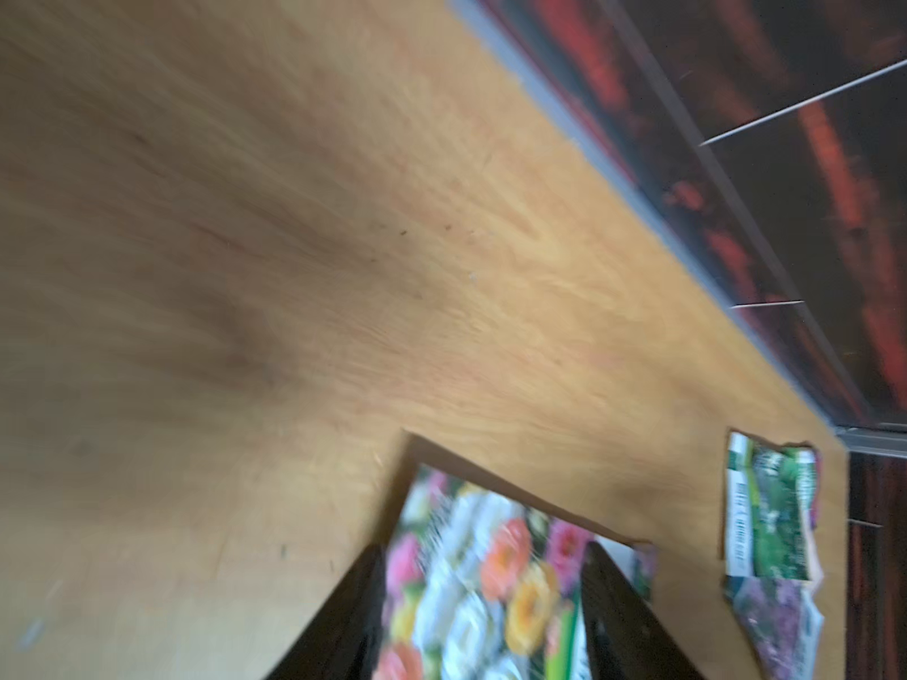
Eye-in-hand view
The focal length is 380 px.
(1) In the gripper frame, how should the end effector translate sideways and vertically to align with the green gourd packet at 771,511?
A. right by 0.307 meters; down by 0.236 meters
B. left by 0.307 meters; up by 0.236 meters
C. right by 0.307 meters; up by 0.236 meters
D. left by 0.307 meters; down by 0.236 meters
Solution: A
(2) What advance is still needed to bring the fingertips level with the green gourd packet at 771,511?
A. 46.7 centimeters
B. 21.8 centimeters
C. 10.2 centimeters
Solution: B
